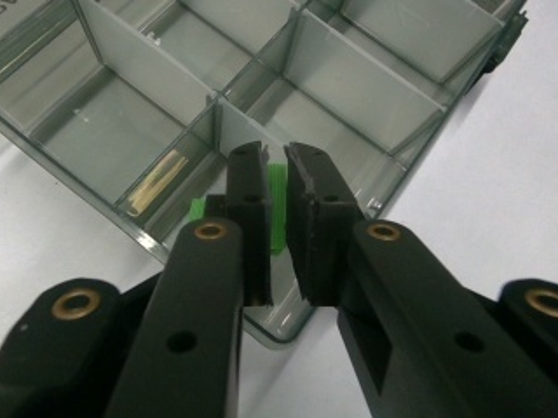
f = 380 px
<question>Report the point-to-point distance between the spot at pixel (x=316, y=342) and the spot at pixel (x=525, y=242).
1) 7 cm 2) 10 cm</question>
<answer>2</answer>
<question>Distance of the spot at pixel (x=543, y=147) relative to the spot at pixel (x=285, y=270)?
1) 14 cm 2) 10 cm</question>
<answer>1</answer>
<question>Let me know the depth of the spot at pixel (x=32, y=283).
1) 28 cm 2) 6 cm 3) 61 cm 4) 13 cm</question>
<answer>4</answer>
